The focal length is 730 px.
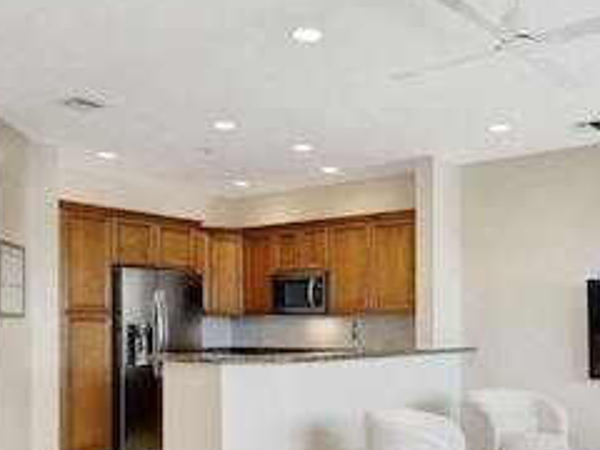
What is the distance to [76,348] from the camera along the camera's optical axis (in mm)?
6805

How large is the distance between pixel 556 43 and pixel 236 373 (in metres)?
2.78

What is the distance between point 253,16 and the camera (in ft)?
12.4

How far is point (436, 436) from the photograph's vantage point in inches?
158

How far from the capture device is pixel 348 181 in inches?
306

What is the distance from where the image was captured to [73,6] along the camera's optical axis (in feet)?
12.4

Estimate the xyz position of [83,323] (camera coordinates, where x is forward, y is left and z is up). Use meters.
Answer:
(6.88, 1.91, -0.93)

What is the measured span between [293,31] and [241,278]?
473 cm

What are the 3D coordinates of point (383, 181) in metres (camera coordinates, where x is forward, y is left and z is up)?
(7.56, -0.89, 0.42)

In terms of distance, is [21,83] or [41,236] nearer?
[21,83]

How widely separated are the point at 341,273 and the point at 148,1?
4.23 meters

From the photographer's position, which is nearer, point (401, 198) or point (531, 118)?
point (531, 118)

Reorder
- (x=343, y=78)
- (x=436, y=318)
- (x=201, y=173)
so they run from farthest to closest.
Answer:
(x=201, y=173) → (x=436, y=318) → (x=343, y=78)

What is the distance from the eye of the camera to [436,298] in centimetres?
640

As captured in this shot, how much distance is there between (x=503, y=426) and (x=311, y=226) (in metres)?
3.22

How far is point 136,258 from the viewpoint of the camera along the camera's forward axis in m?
7.44

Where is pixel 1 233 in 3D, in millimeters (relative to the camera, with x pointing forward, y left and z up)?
(5763, 2135, -113)

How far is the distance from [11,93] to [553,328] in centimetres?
441

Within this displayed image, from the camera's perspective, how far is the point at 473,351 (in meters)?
6.50

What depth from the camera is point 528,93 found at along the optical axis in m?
4.77

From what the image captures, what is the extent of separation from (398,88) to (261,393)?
7.14ft

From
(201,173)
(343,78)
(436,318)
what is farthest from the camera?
(201,173)
